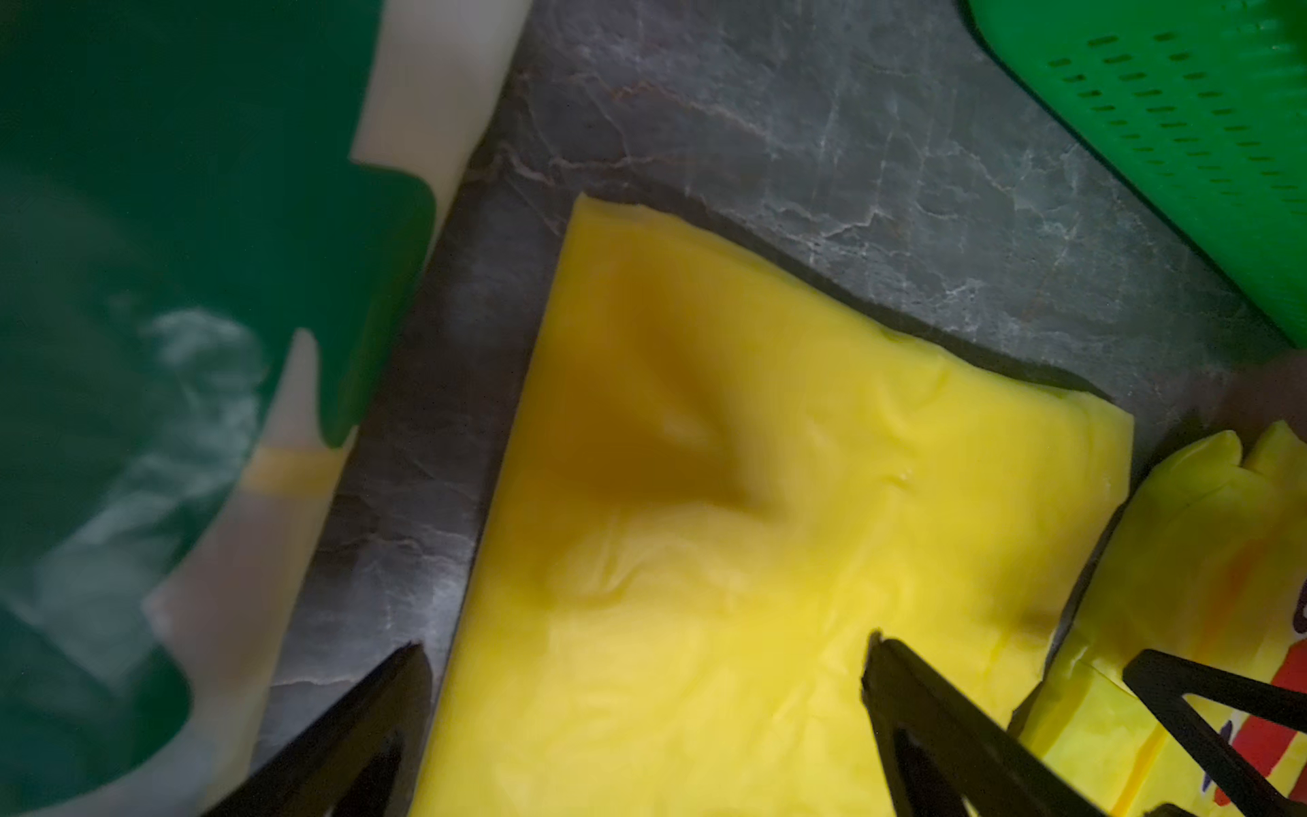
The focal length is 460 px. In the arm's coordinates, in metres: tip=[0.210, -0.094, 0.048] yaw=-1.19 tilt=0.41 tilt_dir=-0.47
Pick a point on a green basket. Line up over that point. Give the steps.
Green basket: pixel (1173, 80)
Where the gripper would land: (617, 590)
Offset right in the image ~ 0.134 m
Offset up in the image ~ 0.118 m
Image right, in the arm's axes = (cos(yaw), sin(yaw)) = (cos(-1.19), sin(-1.19)) = (0.372, -0.928)
Image up, in the arm's axes = (-sin(yaw), cos(yaw)) = (0.928, 0.372)
Move = offset right * image right + offset up * image up = 0.134 * (0.372, -0.928) + 0.118 * (0.928, 0.372) = (0.159, -0.080) m
Target = tip + move = (0.210, -0.094) + (0.159, -0.080) = (0.369, -0.174) m
Length of the move = sqrt(0.159**2 + (-0.080)**2) = 0.178 m
Already lined up (within 0.02 m)? 0.178 >= 0.02, so no
